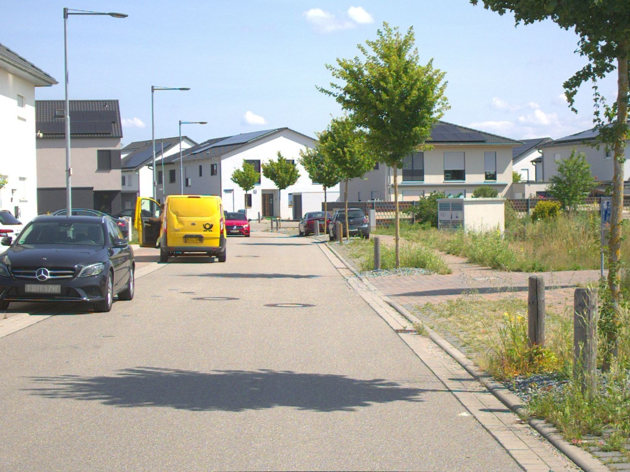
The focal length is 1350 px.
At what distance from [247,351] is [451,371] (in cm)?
270

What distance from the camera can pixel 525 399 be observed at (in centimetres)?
1080

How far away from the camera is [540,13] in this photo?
1058 centimetres

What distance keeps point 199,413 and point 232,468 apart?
7.12 feet

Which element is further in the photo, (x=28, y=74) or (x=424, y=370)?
(x=28, y=74)

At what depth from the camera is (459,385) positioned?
1192 cm

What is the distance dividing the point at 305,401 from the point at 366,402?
1.64 ft

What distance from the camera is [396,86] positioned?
3135 centimetres

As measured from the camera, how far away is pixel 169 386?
464 inches

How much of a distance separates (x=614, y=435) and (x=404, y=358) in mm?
5464

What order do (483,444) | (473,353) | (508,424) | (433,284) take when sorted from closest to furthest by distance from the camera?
(483,444) < (508,424) < (473,353) < (433,284)

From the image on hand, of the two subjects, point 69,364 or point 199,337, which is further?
point 199,337

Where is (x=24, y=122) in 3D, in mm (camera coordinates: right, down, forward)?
(-9134, -3538, 42431)

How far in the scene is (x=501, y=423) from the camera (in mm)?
9830

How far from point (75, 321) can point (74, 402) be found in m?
8.04

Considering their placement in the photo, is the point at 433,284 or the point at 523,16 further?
the point at 433,284

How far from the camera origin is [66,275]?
1995cm

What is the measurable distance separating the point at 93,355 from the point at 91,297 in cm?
565

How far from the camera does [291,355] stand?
1439 centimetres

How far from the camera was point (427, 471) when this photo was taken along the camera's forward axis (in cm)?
794

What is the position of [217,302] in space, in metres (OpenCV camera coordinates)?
(-1.64, 1.11, 22.72)

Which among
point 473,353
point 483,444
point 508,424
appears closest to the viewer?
point 483,444

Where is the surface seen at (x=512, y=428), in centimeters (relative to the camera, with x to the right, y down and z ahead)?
(140, 136, 958)
